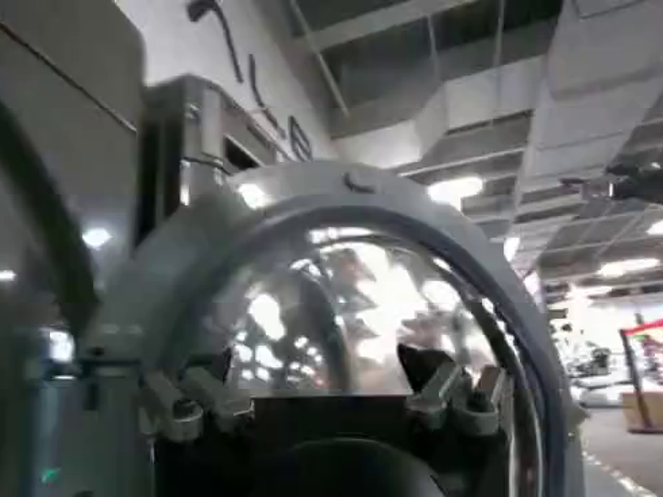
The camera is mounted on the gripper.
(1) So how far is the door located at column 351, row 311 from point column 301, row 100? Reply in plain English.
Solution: The segment joining the door located at column 351, row 311 and point column 301, row 100 has a length of 14.0 ft.
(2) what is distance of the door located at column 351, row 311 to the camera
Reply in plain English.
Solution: The scene depth at the door located at column 351, row 311 is 1.5 ft.
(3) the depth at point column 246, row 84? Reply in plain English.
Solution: In camera coordinates, point column 246, row 84 has a depth of 9.9 ft.
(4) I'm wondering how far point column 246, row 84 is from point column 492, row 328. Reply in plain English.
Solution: Between point column 492, row 328 and point column 246, row 84, the distance is 9.6 ft.
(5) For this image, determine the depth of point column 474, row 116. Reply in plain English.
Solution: Point column 474, row 116 sits 20.2 ft from the camera.
